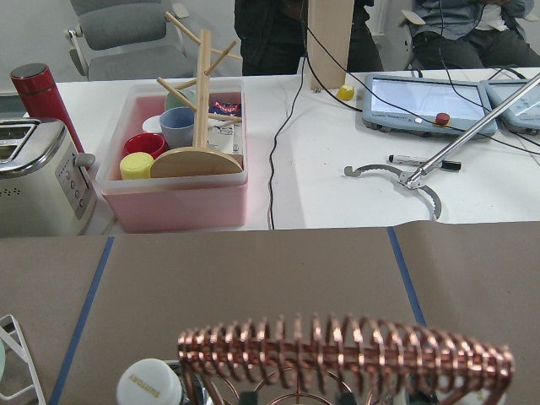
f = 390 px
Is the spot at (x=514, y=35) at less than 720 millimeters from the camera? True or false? False.
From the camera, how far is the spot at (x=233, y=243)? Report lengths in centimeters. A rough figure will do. It's roughly 55 centimeters from the lens.
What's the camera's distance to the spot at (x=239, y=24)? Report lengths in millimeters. I'd say 1304 millimeters.
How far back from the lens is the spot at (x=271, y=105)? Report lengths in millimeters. Close to 1018 millimeters.
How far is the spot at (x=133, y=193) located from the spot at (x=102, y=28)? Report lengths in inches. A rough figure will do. Around 67 inches, point to point.
